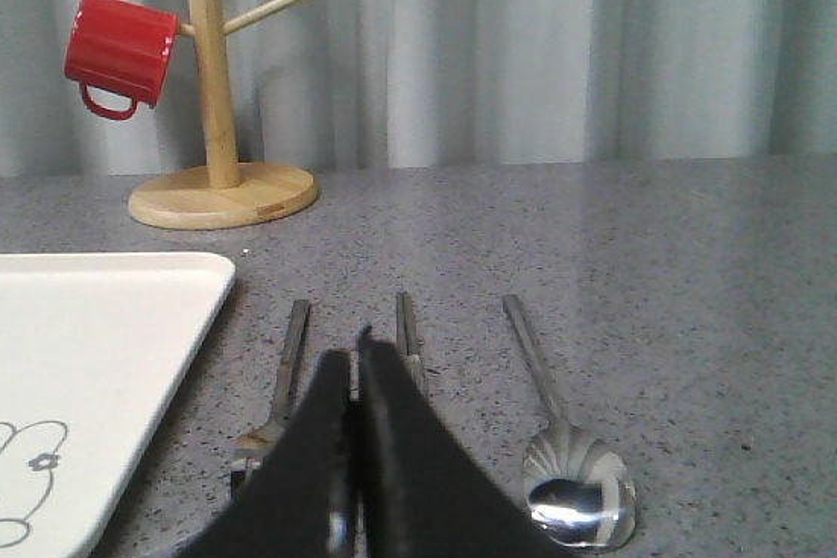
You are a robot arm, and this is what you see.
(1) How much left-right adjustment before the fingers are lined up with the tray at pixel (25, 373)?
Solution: Left by 15.6 centimeters
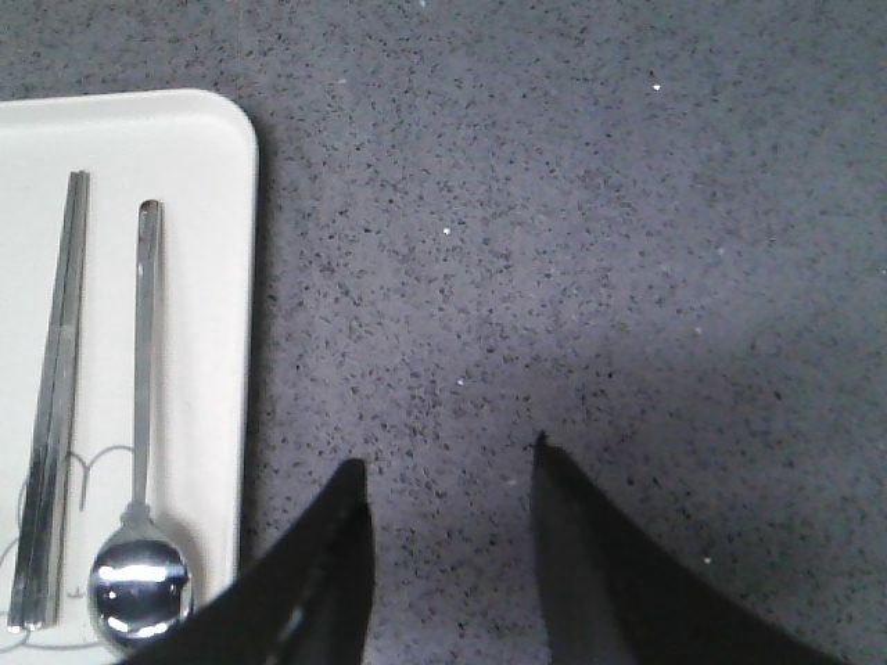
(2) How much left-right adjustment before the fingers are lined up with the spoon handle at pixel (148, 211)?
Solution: Left by 13.1 centimeters
